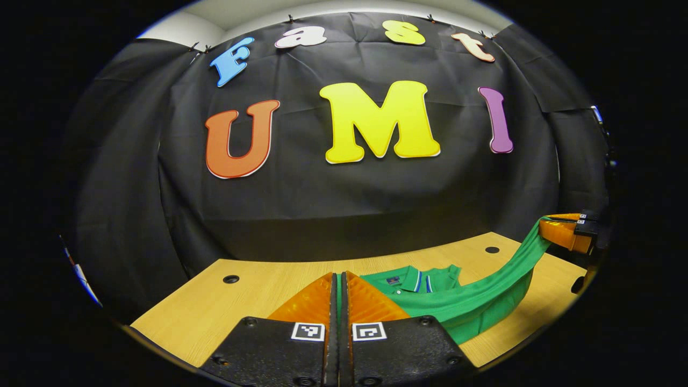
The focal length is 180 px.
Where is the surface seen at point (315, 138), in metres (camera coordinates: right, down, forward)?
(-0.085, -0.207, 0.508)

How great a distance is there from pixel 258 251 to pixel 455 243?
720mm

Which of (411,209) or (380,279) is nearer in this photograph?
(380,279)

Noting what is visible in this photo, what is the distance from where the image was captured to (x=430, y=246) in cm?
55.3

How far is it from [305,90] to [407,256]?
0.749m

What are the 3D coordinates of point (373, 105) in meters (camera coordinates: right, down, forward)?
(0.102, -0.339, 0.482)

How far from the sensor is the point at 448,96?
1.464 ft

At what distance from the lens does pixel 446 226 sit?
1.738 feet

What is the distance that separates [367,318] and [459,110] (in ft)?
2.335

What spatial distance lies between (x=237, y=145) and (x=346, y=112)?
1.256 feet

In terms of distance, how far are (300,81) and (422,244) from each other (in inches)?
31.85

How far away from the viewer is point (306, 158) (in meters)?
0.509

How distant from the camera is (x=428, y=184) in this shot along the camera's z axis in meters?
0.502

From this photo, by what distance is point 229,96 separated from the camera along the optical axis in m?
0.455

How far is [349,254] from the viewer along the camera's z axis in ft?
1.812

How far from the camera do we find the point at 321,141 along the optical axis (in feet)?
1.664

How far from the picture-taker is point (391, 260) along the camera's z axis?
518 millimetres

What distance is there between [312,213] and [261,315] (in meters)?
0.370

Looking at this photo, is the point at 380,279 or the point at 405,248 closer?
the point at 380,279

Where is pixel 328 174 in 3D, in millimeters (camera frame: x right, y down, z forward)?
(-42, -77, 520)
